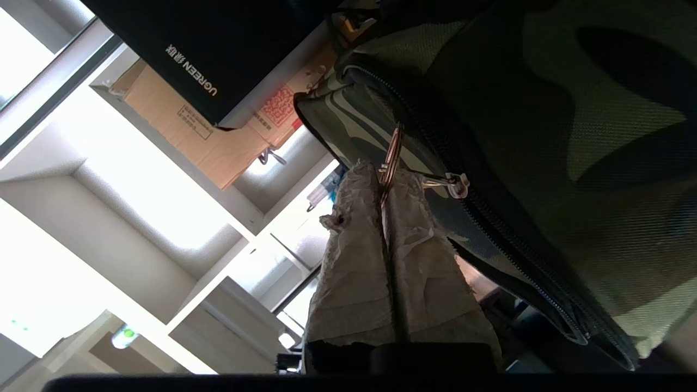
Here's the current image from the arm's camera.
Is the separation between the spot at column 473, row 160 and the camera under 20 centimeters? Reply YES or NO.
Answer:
YES
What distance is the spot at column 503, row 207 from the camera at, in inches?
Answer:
roughly 6.5 inches
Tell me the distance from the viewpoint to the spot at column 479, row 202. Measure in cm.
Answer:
roughly 17.2 centimeters
